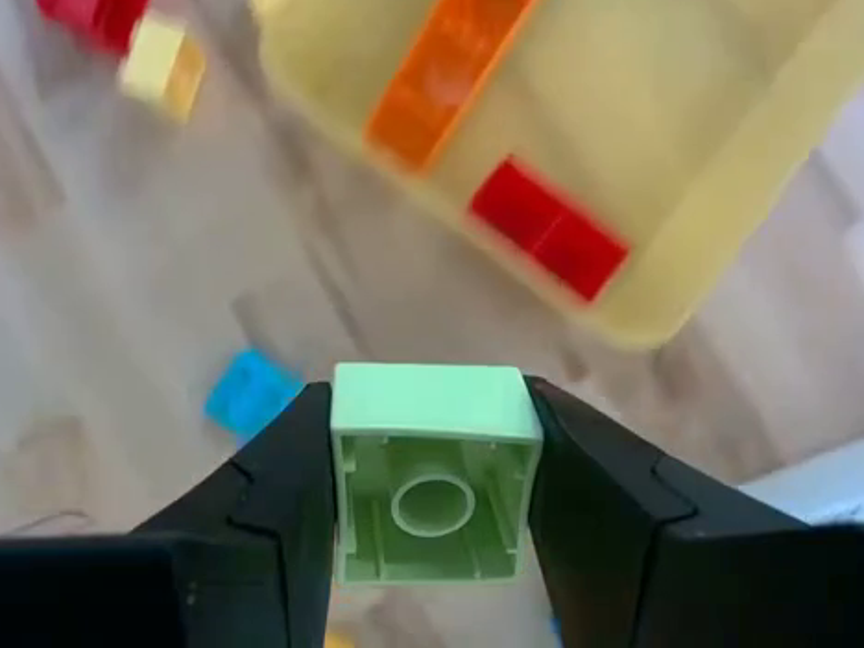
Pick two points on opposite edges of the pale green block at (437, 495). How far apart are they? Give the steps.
True size ≈ 3.5 cm
Opposite edges: (434, 366), (440, 582)
Size in pixels = √((440 − 434)² + (582 − 366)²) = 216 px
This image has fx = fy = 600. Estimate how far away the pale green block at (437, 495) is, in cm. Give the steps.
Distance = focal length × true size / size in pixels = 600 × 3.5 / 216 = 9.7 cm
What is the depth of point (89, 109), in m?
0.29
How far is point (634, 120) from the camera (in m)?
0.28
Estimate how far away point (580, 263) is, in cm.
24.0
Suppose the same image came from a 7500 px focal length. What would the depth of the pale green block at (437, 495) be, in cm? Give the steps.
Distance = focal length × true size / size in pixels = 7500 × 3.5 / 216 = 121.5 cm
